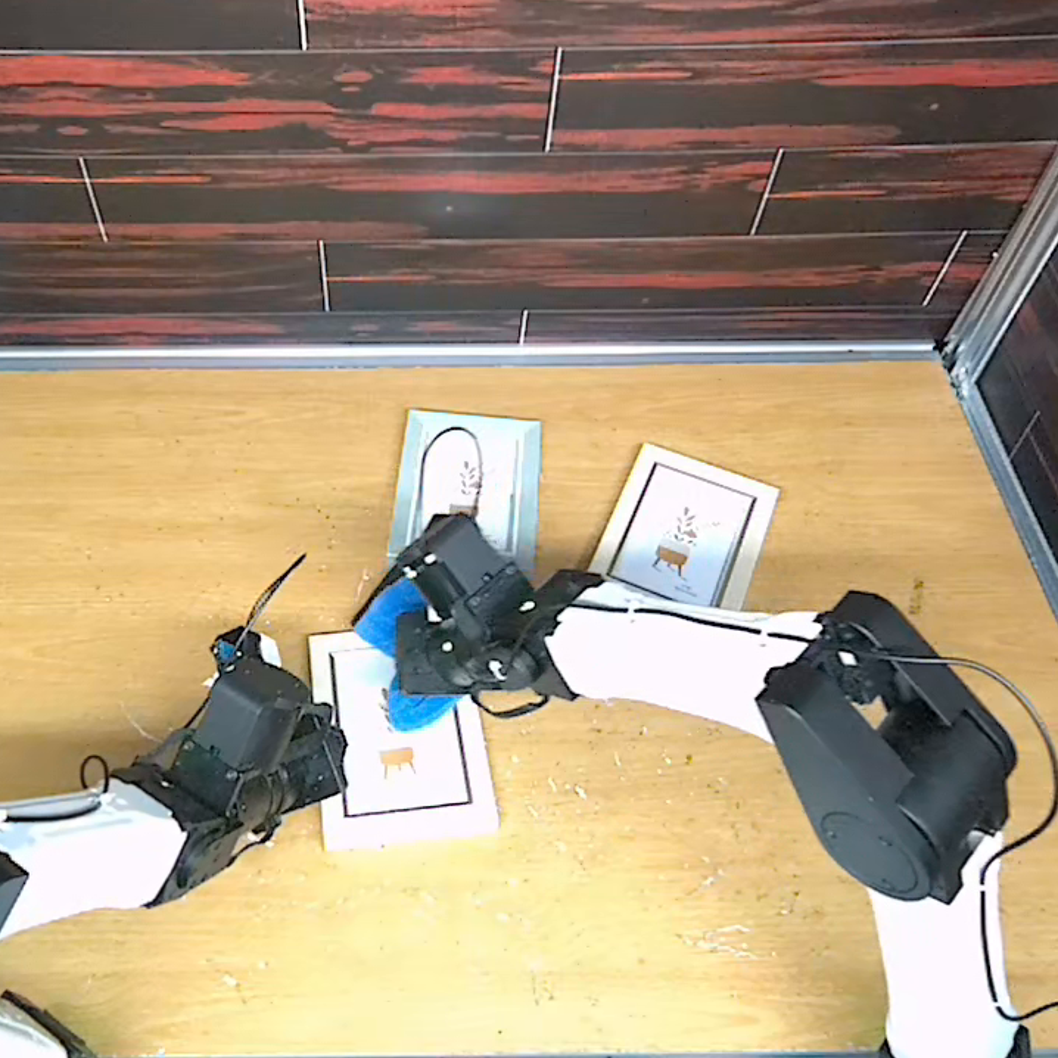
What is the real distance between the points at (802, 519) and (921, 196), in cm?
34.9
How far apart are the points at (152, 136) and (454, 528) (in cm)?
51.5
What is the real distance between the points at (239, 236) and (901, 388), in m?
0.747
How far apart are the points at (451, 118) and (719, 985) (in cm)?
76.9
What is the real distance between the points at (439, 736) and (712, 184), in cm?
60.2
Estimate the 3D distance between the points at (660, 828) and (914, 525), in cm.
43.6
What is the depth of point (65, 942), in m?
0.834
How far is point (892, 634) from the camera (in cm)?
54.8
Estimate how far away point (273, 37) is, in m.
0.947
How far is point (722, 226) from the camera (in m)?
1.113
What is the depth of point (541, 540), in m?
1.062
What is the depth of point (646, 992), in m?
0.814
